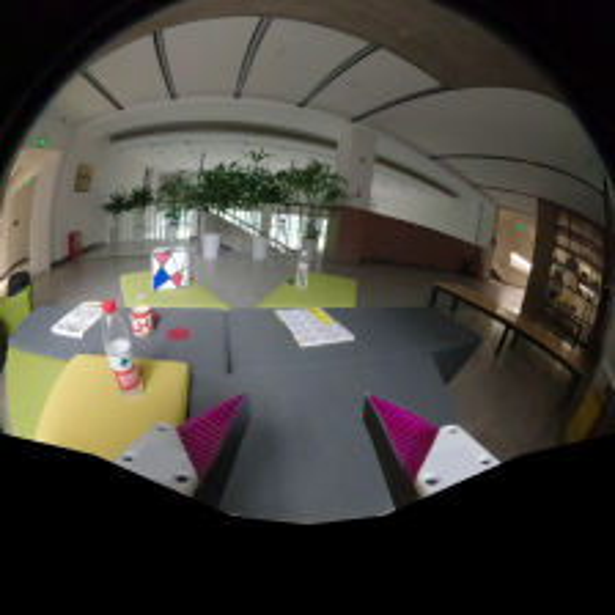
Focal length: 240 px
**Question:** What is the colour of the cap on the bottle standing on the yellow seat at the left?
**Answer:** Red

**Question:** Quick one: point (138, 157) nearer the lens than point (248, 275)? Reply YES or NO.
**Answer:** NO

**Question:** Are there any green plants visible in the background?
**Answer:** Yes, there are several green plants in the background.

**Question:** How much distance separates the camera from point (179, 207)? (Unit: metres) Reply in plain English.
**Answer:** 5.3 meters or so.

**Question:** Which is the closer of the two, the spot located at (317, 413) or the red label located at (127, 380)? Reply in plain English.
**Answer:** The red label.

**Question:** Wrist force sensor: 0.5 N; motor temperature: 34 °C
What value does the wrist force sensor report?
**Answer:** 0.5 N

**Question:** Depth of point (479, 377) from the viewer? (Unit: metres) Reply in plain English.
**Answer:** About 1.5 meters.

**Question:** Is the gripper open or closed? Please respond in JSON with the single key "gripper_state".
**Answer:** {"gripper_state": "open"}

